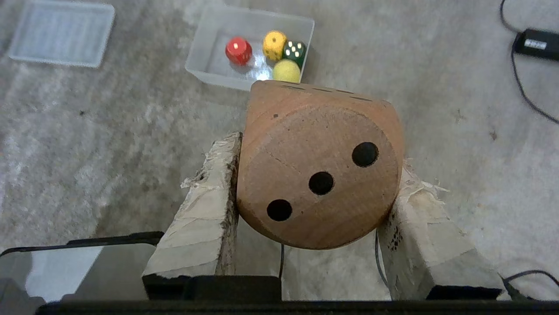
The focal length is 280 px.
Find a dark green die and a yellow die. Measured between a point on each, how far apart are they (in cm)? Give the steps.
Dark green die: pixel (294, 48), depth ~ 63.8 cm
Yellow die: pixel (274, 40), depth ~ 64.7 cm
Gap across the image ~ 5.1 cm
Depth gap = 64.7 - 63.8 = 0.9 cm
Straight-line distance = sqrt(gap across the image**2 + depth gap**2) = sqrt(5.1**2 + 0.9**2) = 5.2 cm
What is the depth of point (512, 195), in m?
0.596
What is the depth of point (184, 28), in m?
0.735
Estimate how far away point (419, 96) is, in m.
0.645
